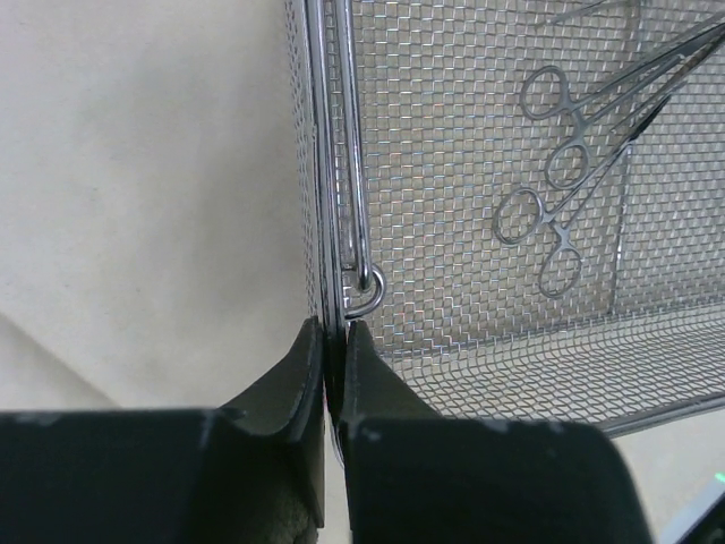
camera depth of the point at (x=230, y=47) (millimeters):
163
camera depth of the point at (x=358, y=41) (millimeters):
177
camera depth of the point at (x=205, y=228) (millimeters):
176
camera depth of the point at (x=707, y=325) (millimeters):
264
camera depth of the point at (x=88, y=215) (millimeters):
161
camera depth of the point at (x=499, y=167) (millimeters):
212
